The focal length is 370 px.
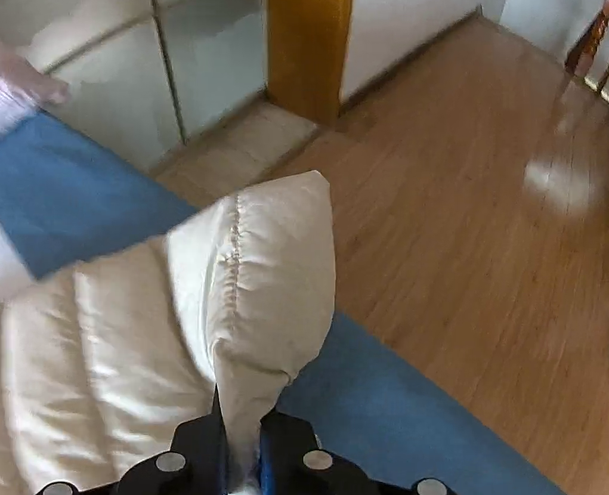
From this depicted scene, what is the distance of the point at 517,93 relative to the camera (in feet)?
4.86

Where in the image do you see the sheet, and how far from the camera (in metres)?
[53,191], 0.240 metres

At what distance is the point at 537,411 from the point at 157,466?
106.7cm

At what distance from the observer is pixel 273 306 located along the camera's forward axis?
0.337ft

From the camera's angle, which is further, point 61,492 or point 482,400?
point 482,400

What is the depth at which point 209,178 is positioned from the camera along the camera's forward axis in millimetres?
1086

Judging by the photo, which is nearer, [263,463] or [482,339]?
[263,463]

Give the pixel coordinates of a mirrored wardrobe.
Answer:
(155, 30)

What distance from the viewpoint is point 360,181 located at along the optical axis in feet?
3.62

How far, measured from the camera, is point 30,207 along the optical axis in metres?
0.23

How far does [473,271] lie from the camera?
3.216ft

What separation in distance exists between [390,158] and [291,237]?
1.12 m

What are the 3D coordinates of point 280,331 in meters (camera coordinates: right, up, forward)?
(-0.007, -0.024, 0.102)

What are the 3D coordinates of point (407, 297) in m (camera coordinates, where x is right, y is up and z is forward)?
(0.268, -0.123, 0.924)

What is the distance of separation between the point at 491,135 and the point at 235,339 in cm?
148.8

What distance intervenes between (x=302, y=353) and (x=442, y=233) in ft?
3.34

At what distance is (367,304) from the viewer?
2.982ft

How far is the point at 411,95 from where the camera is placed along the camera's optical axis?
1332 millimetres
